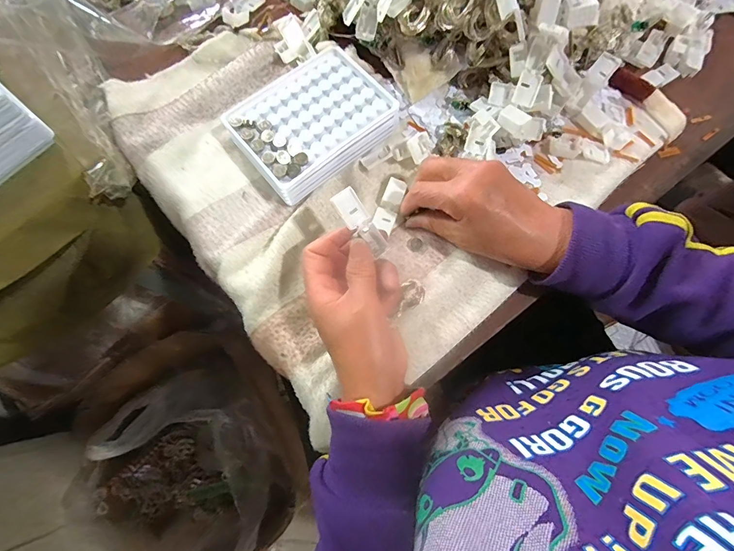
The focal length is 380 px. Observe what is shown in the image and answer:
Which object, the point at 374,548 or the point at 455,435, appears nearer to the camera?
the point at 374,548

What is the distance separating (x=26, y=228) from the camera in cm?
31.4

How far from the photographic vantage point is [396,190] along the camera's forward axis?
1.096ft

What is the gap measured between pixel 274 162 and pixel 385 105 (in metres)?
0.113

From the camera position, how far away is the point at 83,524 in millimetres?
621

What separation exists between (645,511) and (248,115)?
0.371 metres

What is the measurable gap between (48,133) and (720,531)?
47.2 centimetres

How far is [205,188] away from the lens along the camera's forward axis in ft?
1.130

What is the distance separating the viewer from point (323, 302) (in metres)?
0.266

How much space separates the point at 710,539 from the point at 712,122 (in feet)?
1.391

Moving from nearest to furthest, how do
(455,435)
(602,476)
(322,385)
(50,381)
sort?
(602,476) → (455,435) → (322,385) → (50,381)

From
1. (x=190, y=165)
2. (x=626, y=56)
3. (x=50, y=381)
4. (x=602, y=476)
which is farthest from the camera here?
(x=50, y=381)

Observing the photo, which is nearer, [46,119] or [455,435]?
[455,435]

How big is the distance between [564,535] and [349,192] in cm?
23.2

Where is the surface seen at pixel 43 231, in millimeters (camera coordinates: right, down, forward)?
(-273, -37, 321)

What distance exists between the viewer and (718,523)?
0.143 meters

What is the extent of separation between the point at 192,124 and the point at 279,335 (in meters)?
0.218

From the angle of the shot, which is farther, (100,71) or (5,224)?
(100,71)

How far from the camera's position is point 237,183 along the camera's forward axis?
34.8 cm

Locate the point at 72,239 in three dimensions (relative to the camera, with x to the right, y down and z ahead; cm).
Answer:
(-26.2, -3.2, 33.8)

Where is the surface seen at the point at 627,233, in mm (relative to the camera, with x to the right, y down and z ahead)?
(192, -31, 280)

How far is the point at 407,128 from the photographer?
0.370 metres

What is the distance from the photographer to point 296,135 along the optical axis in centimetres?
32.9
